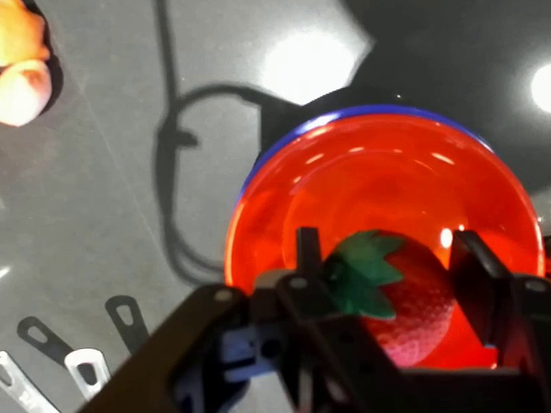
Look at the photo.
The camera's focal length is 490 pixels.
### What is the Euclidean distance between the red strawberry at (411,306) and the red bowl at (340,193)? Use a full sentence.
In the real scene, the red strawberry at (411,306) and the red bowl at (340,193) are separated by 11.5 centimeters, point to point.

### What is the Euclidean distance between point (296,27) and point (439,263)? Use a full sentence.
In the real scene, point (296,27) and point (439,263) are separated by 14.4 centimeters, point to point.

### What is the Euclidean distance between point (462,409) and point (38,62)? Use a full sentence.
In the real scene, point (462,409) and point (38,62) are separated by 24.8 centimeters, point to point.

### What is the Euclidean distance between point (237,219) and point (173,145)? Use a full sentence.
In the real scene, point (237,219) and point (173,145) are separated by 7.7 centimeters, point to point.

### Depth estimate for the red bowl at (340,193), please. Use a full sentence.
Measured from the camera, the red bowl at (340,193) is 25.8 centimeters away.

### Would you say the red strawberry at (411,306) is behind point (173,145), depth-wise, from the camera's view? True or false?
false

